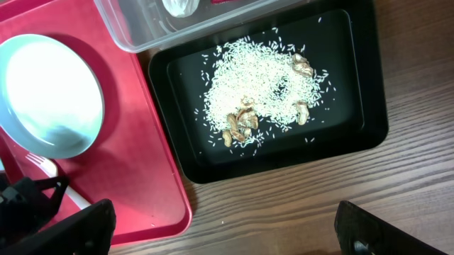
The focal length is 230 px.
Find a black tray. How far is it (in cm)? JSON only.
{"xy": [339, 39], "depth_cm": 29.0}
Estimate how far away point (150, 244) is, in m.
0.411
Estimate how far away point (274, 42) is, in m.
0.299
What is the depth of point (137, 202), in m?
0.388
